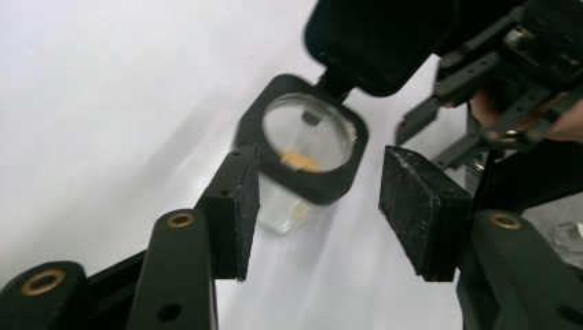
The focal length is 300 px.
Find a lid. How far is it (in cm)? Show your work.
Location: (373, 37)
Endpoints: (307, 48), (436, 48)
Apparent size = 436 - 307 = 129 px
Physical size ≈ 7.7 cm
Depth = focal length · physical size / apparent size = 300 · 7.7 / 129 = 17.9 cm
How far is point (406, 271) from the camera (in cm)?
25.4
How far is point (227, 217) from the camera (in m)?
0.074
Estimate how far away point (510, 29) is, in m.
0.204
